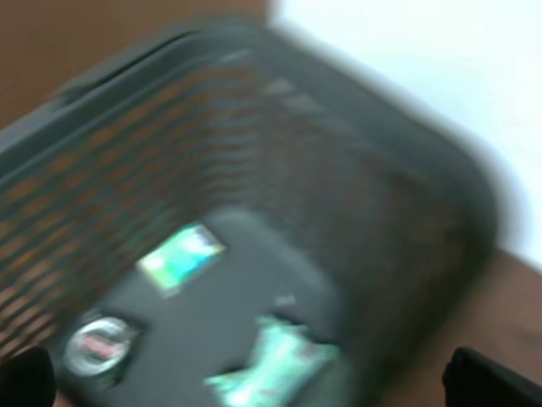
Q1. Which thirds line would the small card at (180, 257) have to cross the centre of the frame to reach: right or left? Format: JSON
A1. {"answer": "right"}

Q2. If the small card at (180, 257) and the greenish packet at (274, 371) were swept leftward together in the camera's view, which of the greenish packet at (274, 371) or the small card at (180, 257) would be at the back, liable to be bumped from behind? Format: JSON
A2. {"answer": "the greenish packet"}

